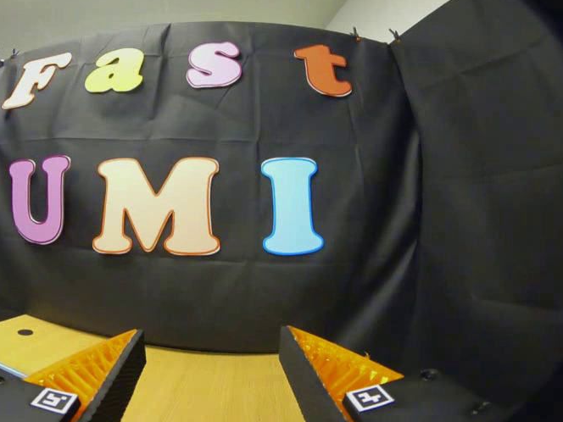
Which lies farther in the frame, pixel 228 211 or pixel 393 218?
pixel 393 218

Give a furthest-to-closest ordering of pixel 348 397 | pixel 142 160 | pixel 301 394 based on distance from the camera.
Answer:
pixel 142 160 > pixel 301 394 > pixel 348 397

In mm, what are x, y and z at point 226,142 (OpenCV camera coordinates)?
(-159, -236, 789)

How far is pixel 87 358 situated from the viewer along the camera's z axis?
0.293ft

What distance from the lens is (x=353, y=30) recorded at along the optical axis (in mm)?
951

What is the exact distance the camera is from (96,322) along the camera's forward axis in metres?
0.63

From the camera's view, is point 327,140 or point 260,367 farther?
point 327,140

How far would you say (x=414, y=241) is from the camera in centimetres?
88.1

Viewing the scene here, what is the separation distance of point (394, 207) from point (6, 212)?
1335 millimetres

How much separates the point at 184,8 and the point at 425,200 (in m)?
2.47

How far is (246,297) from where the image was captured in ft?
2.38

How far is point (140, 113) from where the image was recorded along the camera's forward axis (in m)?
0.74

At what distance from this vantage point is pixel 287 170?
80.2 cm

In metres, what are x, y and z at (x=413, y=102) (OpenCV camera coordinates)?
(0.543, -0.460, 0.896)

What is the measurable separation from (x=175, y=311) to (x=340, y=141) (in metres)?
0.78

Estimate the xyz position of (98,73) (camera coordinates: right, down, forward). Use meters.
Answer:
(-0.636, -0.601, 0.718)

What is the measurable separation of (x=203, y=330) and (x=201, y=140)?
2.124 ft

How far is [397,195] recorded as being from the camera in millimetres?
873

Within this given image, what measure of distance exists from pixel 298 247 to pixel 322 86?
62.6 cm

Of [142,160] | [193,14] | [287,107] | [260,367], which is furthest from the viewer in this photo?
[193,14]

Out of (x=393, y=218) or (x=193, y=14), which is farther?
(x=193, y=14)

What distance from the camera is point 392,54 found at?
944 millimetres

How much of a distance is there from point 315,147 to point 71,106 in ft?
2.82
